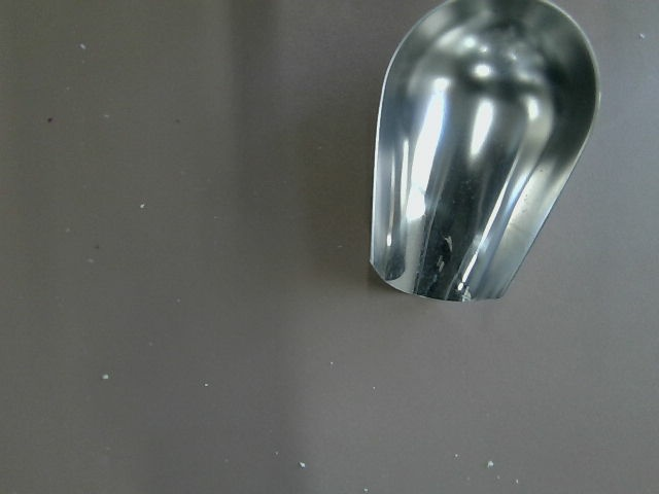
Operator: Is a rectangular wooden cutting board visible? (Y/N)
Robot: N
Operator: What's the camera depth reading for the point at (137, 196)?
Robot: The estimated depth of the point at (137, 196) from the camera is 26.0 cm.
